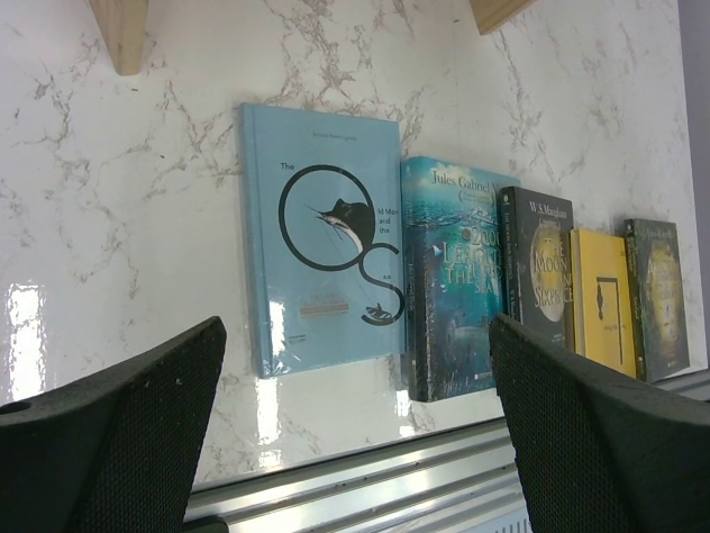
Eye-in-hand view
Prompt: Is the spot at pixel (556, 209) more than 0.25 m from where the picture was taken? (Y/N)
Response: Y

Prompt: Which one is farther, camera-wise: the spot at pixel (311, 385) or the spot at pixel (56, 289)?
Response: The spot at pixel (311, 385)

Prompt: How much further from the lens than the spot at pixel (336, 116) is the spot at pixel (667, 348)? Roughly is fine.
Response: ~0.21 m

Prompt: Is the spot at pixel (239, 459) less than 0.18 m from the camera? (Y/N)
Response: N

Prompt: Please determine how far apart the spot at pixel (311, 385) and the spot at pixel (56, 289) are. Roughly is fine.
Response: ~0.20 m

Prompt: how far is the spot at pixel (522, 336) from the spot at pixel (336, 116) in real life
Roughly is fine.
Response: ~0.31 m

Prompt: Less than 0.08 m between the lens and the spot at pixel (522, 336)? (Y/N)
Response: N

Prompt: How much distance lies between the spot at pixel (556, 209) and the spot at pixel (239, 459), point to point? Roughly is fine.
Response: ~0.41 m

